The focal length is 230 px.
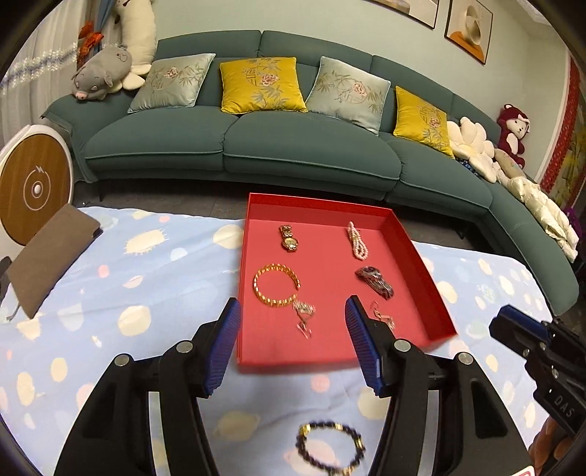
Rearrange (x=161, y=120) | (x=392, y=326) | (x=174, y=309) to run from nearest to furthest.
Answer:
(x=174, y=309) < (x=392, y=326) < (x=161, y=120)

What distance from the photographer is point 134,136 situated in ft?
2.17

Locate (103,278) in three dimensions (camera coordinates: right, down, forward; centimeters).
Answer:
(-25.3, 4.3, 22.0)

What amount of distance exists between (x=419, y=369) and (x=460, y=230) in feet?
5.09

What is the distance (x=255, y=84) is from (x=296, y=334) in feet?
3.63

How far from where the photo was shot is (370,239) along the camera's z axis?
370 mm

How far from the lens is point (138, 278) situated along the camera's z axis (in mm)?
237

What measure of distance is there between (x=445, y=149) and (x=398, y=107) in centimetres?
37.0

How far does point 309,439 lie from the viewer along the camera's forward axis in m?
0.15

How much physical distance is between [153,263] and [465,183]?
4.131ft

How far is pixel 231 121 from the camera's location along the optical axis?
0.80 metres

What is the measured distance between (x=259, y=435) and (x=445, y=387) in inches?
6.73

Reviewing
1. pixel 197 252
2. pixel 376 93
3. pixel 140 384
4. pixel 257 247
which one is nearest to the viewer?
pixel 140 384

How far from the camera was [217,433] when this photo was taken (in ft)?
0.46

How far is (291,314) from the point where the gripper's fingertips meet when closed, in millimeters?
125

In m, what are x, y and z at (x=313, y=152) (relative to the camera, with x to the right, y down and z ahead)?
(0.068, -0.336, 0.760)

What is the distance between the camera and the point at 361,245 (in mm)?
342

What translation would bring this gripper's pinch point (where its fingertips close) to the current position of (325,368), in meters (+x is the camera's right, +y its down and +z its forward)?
(0.029, 0.082, 0.062)

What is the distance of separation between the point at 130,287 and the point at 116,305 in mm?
32

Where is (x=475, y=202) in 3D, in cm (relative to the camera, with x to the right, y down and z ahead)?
(94.0, -22.8, 88.5)

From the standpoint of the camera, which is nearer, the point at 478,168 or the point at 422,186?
the point at 422,186

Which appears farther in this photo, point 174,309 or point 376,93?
point 376,93

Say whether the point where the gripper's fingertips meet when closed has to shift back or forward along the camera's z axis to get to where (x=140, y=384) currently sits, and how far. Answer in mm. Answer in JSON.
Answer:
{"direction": "back", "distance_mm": 71}

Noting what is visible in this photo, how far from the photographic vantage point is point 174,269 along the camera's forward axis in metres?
0.26

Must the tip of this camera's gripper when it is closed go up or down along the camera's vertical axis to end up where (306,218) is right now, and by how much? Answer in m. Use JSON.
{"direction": "up", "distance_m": 0.079}

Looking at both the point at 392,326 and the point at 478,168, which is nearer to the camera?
the point at 392,326

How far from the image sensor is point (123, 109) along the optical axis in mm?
786
